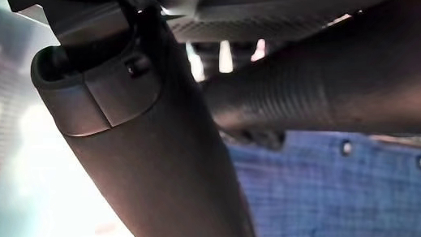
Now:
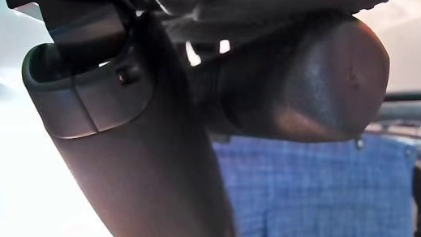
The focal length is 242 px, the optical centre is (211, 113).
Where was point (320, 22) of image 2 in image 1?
moved
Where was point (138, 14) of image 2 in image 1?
on the gripper
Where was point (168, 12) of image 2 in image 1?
on the gripper
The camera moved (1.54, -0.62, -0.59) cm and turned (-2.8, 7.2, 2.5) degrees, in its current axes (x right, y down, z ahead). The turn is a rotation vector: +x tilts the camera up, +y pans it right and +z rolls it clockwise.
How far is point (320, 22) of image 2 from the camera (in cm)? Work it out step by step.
Match in image 1: it moved, so can't triangulate
Depth by eye ≈ 6.3 cm
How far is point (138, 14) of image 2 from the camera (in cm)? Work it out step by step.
Match in image 1: it moves with the camera, so can't triangulate
Depth by eye ≈ 6.4 cm
